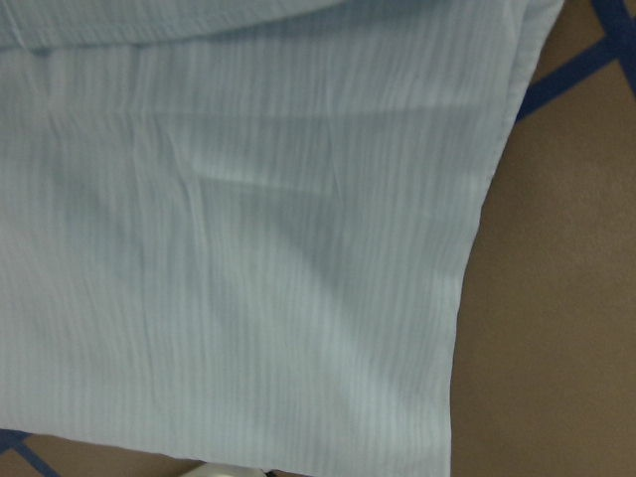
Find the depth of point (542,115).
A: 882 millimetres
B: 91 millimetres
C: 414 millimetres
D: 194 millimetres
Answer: D
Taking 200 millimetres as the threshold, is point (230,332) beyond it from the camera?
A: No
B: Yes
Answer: B
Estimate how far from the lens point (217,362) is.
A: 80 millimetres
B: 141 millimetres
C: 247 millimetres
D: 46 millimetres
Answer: C
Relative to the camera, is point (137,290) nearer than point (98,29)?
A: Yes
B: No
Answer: B
